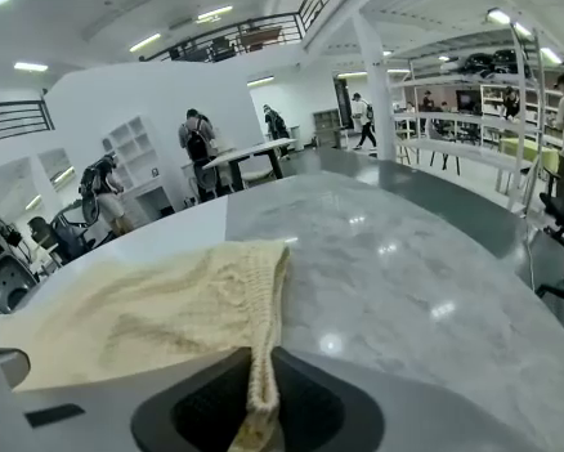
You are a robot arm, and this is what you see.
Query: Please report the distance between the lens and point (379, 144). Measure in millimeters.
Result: about 3108 millimeters
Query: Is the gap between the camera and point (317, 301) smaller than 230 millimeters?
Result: yes
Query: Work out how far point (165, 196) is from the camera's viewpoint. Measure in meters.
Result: about 3.720 meters
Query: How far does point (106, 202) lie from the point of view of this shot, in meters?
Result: about 2.315 meters
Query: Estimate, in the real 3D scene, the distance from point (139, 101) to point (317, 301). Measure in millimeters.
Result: about 4396 millimeters
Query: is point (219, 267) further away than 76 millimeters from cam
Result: yes
